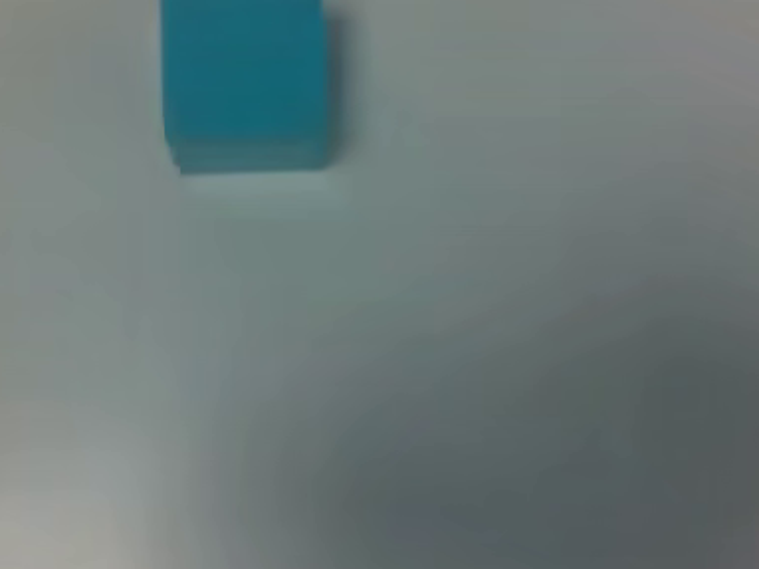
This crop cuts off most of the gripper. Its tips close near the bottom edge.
Operator: The gripper must shift which way to line up with the blue cube at pixel (242,38), left or right? Return JSON.
Robot: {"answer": "left"}
Operator: How much does the wrist need to advance for the fingertips to be even with the blue cube at pixel (242,38) in cm? Return JSON.
Robot: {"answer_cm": 19.8}
